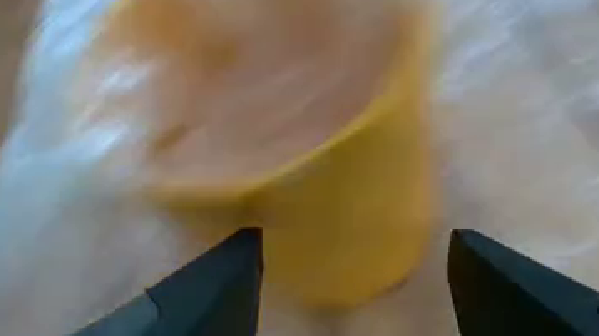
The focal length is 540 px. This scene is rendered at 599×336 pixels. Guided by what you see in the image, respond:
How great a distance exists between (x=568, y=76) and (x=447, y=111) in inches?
1.89

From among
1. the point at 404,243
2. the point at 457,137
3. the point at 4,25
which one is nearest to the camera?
the point at 404,243

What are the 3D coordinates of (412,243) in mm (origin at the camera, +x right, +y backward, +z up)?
(36, -174, -24)

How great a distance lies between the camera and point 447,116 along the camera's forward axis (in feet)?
0.714

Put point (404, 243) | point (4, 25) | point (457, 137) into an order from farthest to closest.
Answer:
1. point (4, 25)
2. point (457, 137)
3. point (404, 243)

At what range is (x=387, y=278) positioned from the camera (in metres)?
0.180

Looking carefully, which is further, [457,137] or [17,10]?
[17,10]

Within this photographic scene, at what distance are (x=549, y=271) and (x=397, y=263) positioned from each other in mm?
93

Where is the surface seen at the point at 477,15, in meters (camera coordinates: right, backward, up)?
(0.080, -0.240, 0.068)

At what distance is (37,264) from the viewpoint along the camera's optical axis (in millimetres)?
245

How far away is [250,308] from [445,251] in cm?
11.5

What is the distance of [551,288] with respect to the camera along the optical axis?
0.078 metres

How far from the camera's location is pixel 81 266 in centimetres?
23.6

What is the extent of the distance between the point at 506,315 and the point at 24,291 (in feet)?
0.727

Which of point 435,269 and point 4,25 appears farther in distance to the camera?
point 4,25

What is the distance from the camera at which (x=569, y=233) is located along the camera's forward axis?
7.04 inches

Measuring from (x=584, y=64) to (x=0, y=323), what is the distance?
265 mm

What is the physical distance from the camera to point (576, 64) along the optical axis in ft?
0.693

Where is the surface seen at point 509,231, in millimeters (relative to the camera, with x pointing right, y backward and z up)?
(73, -186, -22)

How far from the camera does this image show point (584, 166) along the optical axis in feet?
0.621

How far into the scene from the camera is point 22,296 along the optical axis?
0.238 m

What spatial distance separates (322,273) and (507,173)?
85 mm

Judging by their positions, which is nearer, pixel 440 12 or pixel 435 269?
pixel 435 269
